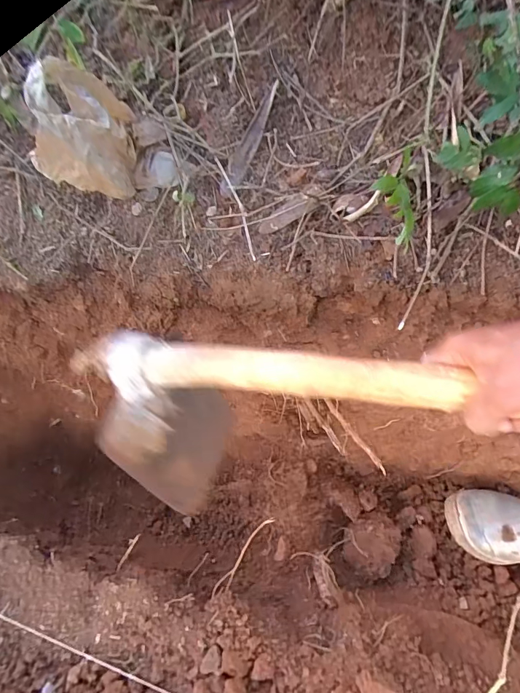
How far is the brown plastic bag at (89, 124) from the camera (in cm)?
49.8
